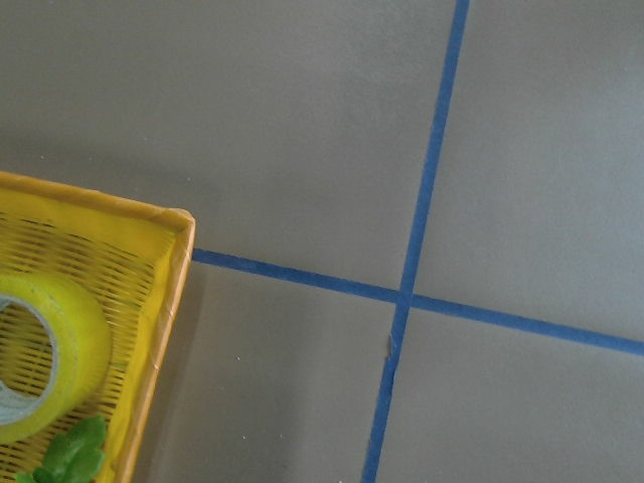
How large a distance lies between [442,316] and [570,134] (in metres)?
0.172

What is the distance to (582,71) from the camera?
1.186 ft

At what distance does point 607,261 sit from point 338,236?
20.4 cm

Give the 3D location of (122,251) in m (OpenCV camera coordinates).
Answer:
(-0.149, 0.008, 0.346)

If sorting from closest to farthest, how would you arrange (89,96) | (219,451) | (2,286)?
(2,286), (219,451), (89,96)

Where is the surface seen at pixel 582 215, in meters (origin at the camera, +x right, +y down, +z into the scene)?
(0.197, -0.018, 0.354)

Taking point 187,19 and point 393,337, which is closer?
point 393,337

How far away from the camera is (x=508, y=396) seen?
13.57 inches

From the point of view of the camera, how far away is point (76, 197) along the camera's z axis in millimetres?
295

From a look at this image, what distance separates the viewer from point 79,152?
14.39 inches

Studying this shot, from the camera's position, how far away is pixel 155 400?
34.5cm

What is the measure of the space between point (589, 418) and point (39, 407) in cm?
38.1

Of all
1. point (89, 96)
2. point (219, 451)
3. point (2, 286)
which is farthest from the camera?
point (89, 96)

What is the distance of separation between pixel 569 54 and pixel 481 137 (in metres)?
0.096

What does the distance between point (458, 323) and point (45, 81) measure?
375mm

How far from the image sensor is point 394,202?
35.7 cm

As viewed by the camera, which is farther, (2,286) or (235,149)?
(235,149)

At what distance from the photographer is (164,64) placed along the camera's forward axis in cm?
37.0

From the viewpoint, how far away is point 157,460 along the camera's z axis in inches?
13.46

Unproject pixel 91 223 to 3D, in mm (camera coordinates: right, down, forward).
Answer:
(-162, -11, 325)

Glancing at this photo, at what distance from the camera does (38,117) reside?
0.369 meters
